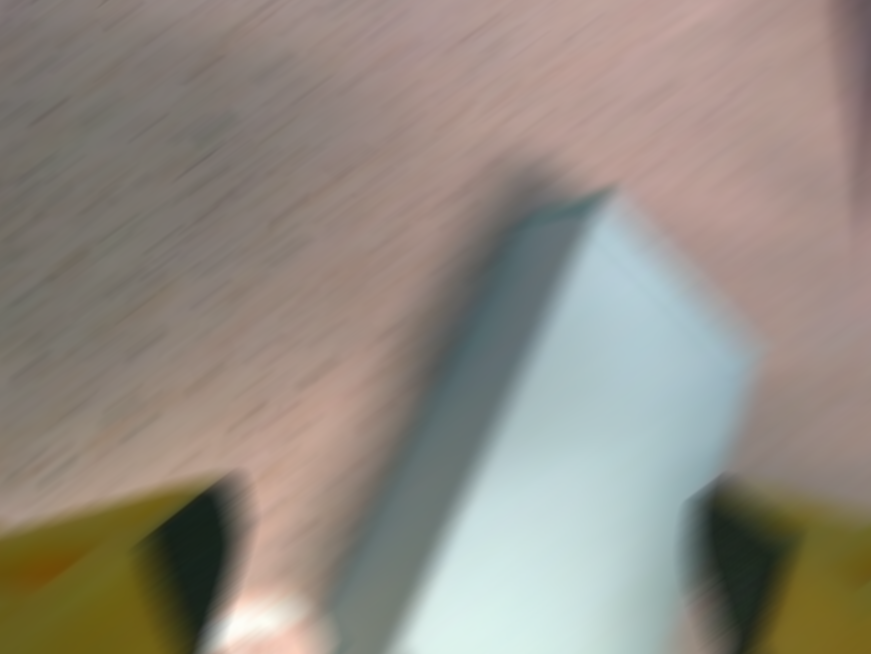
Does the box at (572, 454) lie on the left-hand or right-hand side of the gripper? Right.
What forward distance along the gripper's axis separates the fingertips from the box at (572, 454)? 6.0cm.
